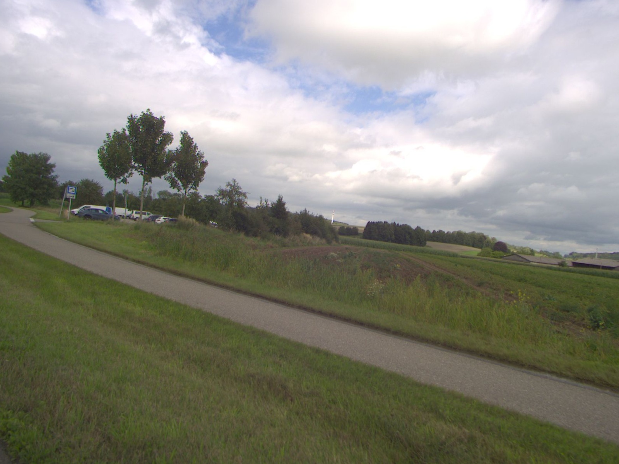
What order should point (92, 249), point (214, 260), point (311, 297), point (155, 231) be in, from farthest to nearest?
point (155, 231), point (92, 249), point (214, 260), point (311, 297)

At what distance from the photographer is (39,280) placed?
8284 mm

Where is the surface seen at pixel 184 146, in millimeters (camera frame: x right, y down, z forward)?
(-9840, -6468, 30867)

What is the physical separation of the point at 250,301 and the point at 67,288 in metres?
3.72

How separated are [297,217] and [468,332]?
6637 centimetres

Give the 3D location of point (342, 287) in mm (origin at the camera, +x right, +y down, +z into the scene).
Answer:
(954, 1515, 10752)

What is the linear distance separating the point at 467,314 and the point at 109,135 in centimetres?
2932

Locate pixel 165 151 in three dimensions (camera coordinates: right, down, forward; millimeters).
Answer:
(-8880, -4781, 24110)

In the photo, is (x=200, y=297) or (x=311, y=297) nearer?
(x=200, y=297)

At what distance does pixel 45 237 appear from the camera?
762 inches

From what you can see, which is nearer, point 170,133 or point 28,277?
point 28,277

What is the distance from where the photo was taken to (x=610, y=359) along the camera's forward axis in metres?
6.70

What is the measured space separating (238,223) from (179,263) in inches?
1035

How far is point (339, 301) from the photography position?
9.79 metres

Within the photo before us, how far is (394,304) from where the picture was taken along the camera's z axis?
9.15 metres

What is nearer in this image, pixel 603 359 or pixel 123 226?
pixel 603 359

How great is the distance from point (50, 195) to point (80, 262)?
8316 centimetres

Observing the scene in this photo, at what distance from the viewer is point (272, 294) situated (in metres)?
9.88

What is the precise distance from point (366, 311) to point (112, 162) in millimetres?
26499

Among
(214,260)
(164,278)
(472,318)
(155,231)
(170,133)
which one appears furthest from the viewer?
(170,133)

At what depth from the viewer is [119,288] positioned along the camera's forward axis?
805 cm

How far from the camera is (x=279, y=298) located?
9523 millimetres

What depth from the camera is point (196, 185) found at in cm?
3118
